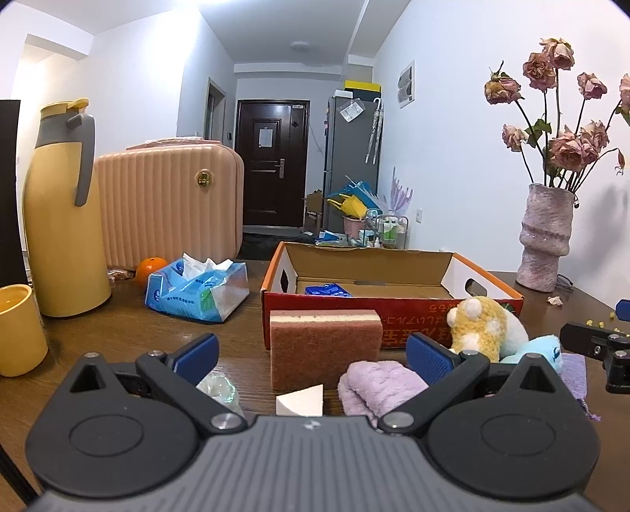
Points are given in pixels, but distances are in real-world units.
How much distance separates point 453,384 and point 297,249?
17.72 inches

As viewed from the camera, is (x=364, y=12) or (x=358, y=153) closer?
(x=364, y=12)

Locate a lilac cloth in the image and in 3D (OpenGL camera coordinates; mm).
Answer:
[378, 384], at (48, -89, -200)

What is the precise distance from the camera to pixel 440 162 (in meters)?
1.526

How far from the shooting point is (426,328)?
31.6 centimetres

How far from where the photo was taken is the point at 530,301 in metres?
0.477

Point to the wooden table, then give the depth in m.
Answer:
(236, 315), 0.388 m

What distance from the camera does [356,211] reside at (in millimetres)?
2593

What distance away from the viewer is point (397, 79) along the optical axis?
219.2 centimetres

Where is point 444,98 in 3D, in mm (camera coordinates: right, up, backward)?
(761, 957, -1399)

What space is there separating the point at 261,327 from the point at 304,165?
4.467 metres

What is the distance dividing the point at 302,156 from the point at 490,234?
3862 millimetres

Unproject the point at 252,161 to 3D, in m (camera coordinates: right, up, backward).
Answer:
(-0.989, 1.634, -4.485)

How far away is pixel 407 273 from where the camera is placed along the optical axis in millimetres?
530

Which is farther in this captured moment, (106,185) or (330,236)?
(330,236)

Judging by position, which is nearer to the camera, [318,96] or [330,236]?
[330,236]

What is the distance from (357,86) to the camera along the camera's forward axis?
110.08 inches

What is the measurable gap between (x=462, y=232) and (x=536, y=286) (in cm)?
83.5

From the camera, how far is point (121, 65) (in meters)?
2.012
